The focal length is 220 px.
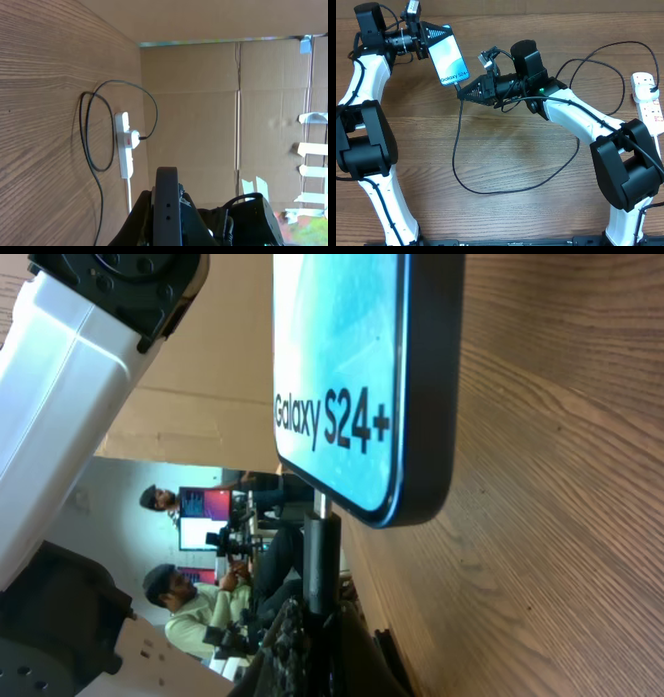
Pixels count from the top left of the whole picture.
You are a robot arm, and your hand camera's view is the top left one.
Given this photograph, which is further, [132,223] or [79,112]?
[79,112]

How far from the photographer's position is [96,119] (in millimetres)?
522

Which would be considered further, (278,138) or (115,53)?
(278,138)

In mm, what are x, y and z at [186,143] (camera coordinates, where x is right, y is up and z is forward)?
(108, -95, 1049)

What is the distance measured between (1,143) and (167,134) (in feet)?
2.675

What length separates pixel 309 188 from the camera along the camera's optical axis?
1.029m

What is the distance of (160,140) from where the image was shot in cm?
105.8

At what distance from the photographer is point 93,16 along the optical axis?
0.529 meters

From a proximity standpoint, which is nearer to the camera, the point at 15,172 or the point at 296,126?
the point at 15,172

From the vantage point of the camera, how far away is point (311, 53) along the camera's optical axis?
910 mm

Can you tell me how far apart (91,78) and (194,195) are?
0.815 meters

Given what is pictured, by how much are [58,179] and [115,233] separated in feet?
1.079

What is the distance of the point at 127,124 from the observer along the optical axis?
26.76 inches

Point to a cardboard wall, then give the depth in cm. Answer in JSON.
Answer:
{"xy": [223, 117], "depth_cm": 100.8}

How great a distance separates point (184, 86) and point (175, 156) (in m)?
0.330

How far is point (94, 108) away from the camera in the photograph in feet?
1.693

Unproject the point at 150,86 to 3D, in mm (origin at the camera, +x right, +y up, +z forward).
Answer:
(-60, 166, 1013)

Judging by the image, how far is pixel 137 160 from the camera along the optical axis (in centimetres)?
88.2

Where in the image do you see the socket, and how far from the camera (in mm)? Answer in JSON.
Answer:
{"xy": [126, 148], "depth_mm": 653}
